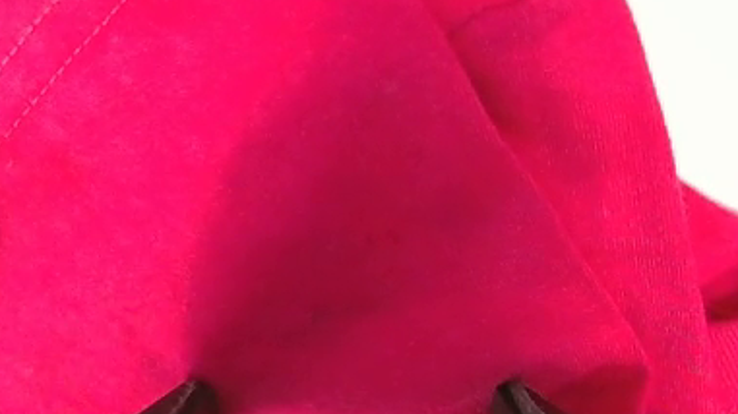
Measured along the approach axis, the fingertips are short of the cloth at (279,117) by 0.019 meters.
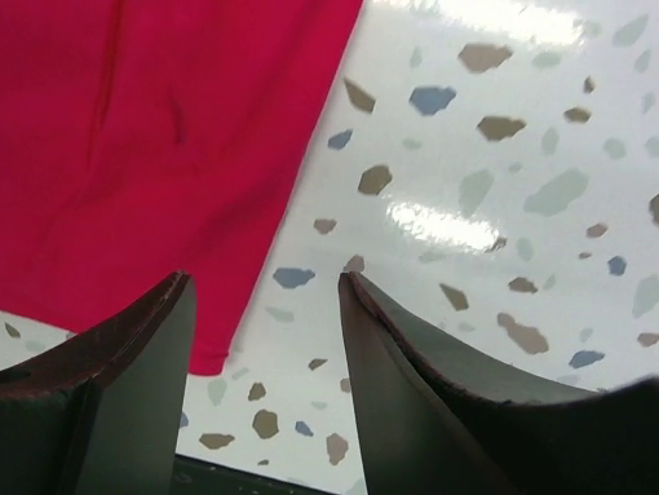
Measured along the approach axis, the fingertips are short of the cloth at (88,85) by 0.109 meters.
